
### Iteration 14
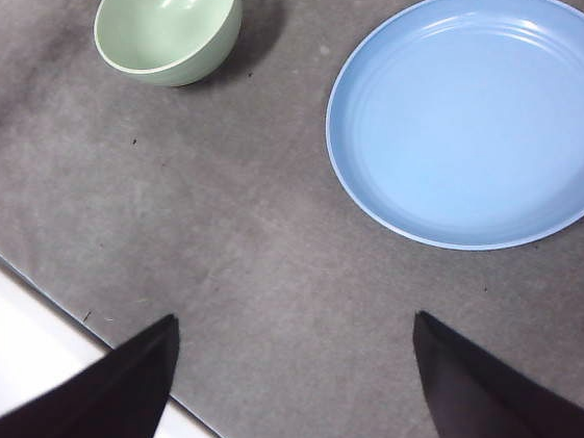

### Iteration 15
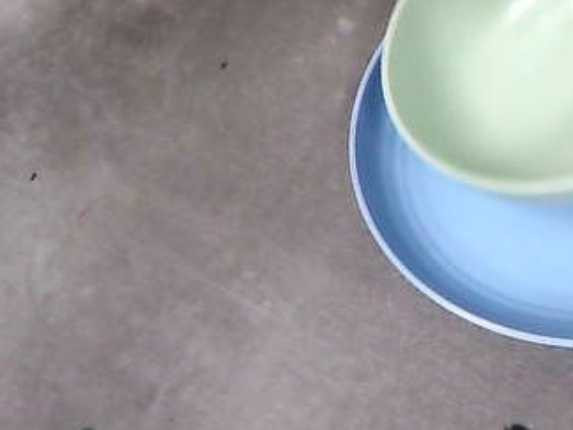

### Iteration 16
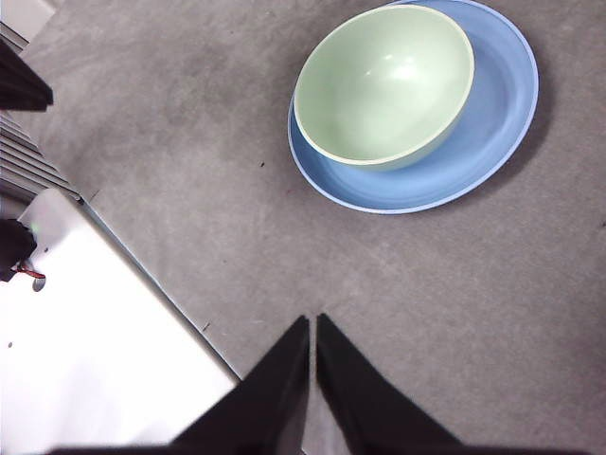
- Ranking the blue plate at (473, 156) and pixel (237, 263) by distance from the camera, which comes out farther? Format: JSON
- {"answer": "pixel (237, 263)"}
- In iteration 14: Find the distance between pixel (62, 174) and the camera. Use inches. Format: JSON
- {"answer_in": 17.5}
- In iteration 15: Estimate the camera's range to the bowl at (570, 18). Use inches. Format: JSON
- {"answer_in": 13.8}
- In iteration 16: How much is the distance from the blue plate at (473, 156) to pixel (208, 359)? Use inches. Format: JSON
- {"answer_in": 10.7}
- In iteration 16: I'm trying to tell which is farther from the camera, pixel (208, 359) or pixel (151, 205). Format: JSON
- {"answer": "pixel (151, 205)"}
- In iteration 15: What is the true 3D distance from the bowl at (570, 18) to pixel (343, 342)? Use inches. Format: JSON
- {"answer_in": 6.8}
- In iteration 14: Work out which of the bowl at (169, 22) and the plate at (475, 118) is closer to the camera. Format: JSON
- {"answer": "plate"}
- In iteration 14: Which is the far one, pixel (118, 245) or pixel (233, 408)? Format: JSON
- {"answer": "pixel (118, 245)"}
